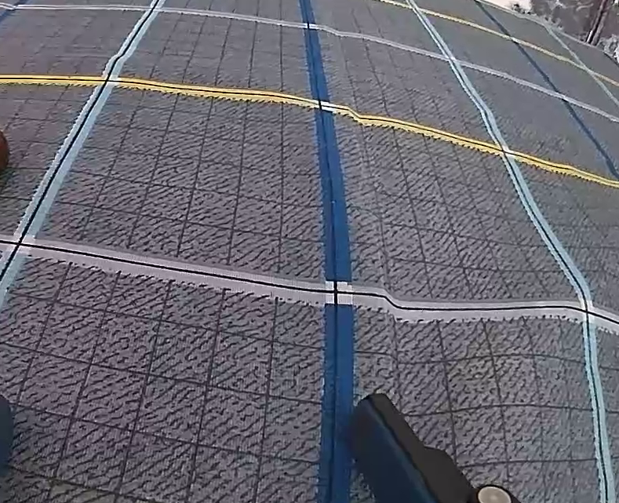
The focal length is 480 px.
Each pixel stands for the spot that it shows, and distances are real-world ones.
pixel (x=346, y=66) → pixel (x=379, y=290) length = 0.160 meters
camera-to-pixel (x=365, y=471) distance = 0.105 meters
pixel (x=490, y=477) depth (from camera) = 0.121 meters
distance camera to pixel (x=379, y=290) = 0.157 meters
